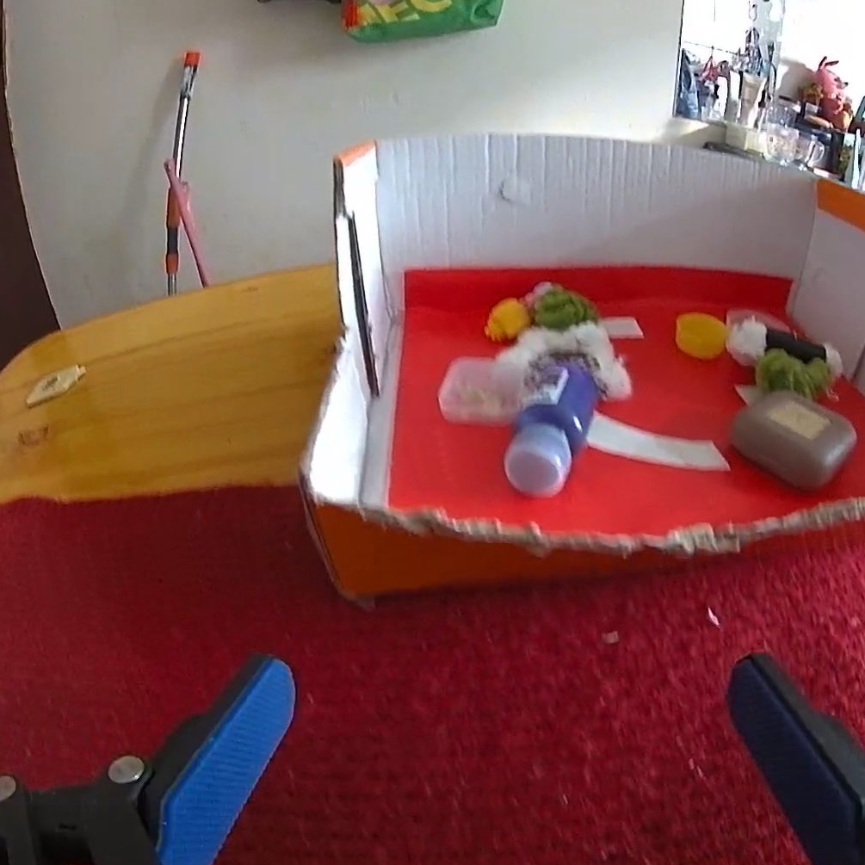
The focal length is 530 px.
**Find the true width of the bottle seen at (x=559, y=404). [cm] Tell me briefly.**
Width-wise, the bottle seen at (x=559, y=404) comes in at 2.6 cm.

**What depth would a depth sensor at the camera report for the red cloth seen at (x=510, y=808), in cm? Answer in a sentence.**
In this image, the depth of the red cloth seen at (x=510, y=808) is roughly 11.6 cm.

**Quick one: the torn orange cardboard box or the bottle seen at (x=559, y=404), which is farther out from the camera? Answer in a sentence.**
Of the bottle seen at (x=559, y=404) and the torn orange cardboard box, the one farther from the camera is the torn orange cardboard box.

